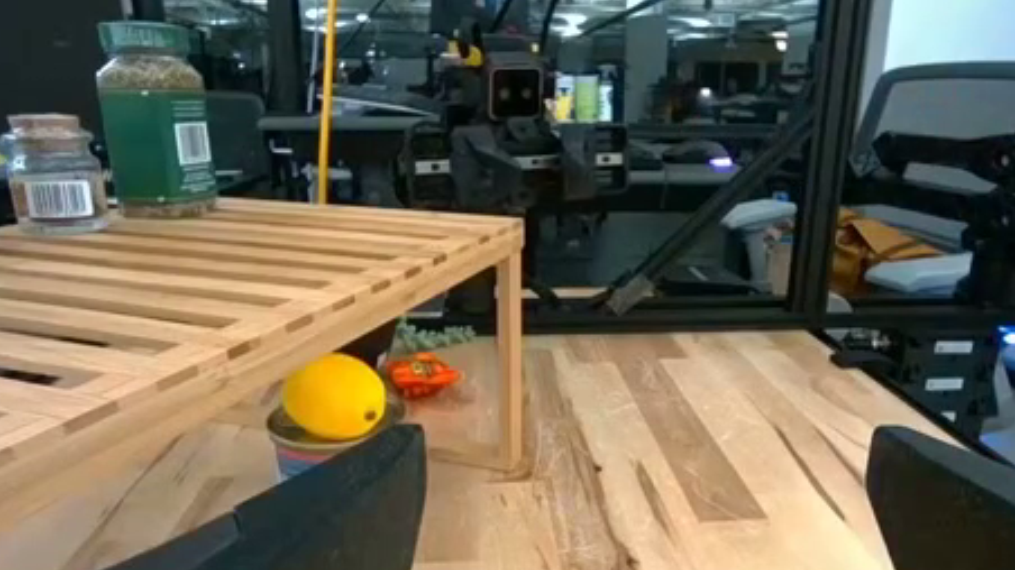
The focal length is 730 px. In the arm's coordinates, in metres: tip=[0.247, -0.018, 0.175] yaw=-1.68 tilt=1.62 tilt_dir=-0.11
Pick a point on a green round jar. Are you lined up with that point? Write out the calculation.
Green round jar: pixel (156, 115)
Spot straight below the gripper: below the picture
Error right in the picture: about -0.242 m
Error up in the picture: about 0.327 m
Picture right, in the arm's axes = (cos(yaw), sin(yaw)) = (cos(-1.68), sin(-1.68)) = (-0.109, -0.994)
Picture up, in the arm's axes = (-sin(yaw), cos(yaw)) = (0.994, -0.109)
Move = error right * picture right + error up * picture up = -0.242 * (-0.109, -0.994) + 0.327 * (0.994, -0.109) = (0.351, 0.205) m
New position = tip + move = (0.247, -0.018) + (0.351, 0.205) = (0.598, 0.187) m
Length of the move = sqrt(0.351^2 + 0.205^2) = 0.406 m
Lined up (within 0.02 m)? 0.406 >= 0.02, so no
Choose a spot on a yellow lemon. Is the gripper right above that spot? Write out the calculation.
Yellow lemon: pixel (335, 409)
Spot straight below the gripper: below the picture
Error right in the picture: about -0.140 m
Error up in the picture: about 0.289 m
Picture right, in the arm's axes = (cos(yaw), sin(yaw)) = (cos(-1.68), sin(-1.68)) = (-0.109, -0.994)
Picture up, in the arm's axes = (-sin(yaw), cos(yaw)) = (0.994, -0.109)
Move = error right * picture right + error up * picture up = -0.140 * (-0.109, -0.994) + 0.289 * (0.994, -0.109) = (0.303, 0.108) m
New position = tip + move = (0.247, -0.018) + (0.303, 0.108) = (0.550, 0.090) m
Length of the move = sqrt(0.303^2 + 0.108^2) = 0.322 m
Lined up (within 0.02 m)? 0.322 >= 0.02, so no
